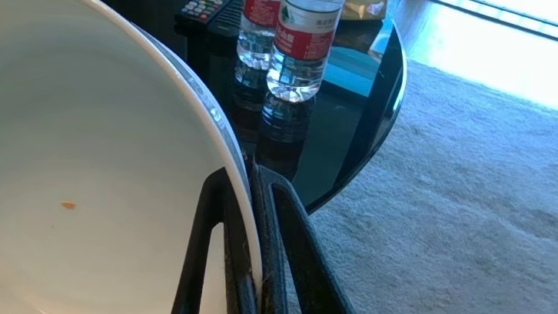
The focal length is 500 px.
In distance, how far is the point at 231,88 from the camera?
63.8 cm

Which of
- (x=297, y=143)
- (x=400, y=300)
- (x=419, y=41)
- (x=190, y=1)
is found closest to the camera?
(x=297, y=143)

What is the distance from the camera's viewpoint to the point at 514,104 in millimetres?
1458

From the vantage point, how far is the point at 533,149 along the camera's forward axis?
132.8cm

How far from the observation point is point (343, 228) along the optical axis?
105.6 cm

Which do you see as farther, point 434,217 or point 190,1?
point 434,217

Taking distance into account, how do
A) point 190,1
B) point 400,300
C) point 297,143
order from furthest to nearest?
point 400,300
point 190,1
point 297,143

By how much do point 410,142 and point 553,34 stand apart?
823 millimetres

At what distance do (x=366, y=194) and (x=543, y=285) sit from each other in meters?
0.379

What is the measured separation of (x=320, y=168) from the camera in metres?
0.548

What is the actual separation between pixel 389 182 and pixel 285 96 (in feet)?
2.089

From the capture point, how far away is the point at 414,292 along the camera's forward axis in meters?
0.967

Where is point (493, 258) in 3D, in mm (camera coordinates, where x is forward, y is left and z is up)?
(1058, -428, -208)

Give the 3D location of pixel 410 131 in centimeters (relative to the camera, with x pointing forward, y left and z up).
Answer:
(131.2, -32.1, 5.9)

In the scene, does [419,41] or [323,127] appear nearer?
[323,127]

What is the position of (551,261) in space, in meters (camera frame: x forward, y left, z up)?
(1.078, -0.547, -0.216)

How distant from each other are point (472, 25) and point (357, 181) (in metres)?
0.875

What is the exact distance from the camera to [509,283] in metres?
1.021

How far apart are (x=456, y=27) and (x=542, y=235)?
2.734ft

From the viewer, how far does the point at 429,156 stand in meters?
1.252

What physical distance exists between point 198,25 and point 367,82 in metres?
0.239

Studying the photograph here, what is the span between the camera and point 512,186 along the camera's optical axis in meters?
1.218

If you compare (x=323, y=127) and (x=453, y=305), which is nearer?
(x=323, y=127)
